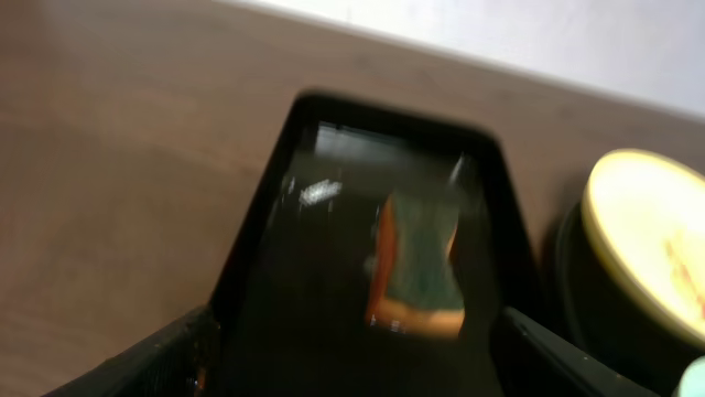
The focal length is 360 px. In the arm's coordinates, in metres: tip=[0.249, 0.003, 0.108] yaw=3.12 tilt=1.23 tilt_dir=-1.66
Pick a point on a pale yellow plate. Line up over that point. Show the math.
Pale yellow plate: pixel (644, 191)
Going straight down, the gripper lands: below the image
Offset right in the image ≈ 0.296 m
Offset up in the image ≈ 0.197 m
Image right, in the arm's axes = (cos(yaw), sin(yaw)) = (cos(3.12), sin(3.12)) = (-1.000, 0.022)
Image up, in the arm's axes = (-sin(yaw), cos(yaw)) = (-0.022, -1.000)
Move = offset right × image right + offset up × image up = 0.296 × (-1.000, 0.022) + 0.197 × (-0.022, -1.000) = (-0.300, -0.190) m
New position = tip + move = (0.249, 0.003) + (-0.300, -0.190) = (-0.051, -0.187) m
Length of the move = √((-0.300)² + (-0.190)²) = 0.355 m
Lined up before the move (within 0.02 m)? 0.355 ≥ 0.02, so no
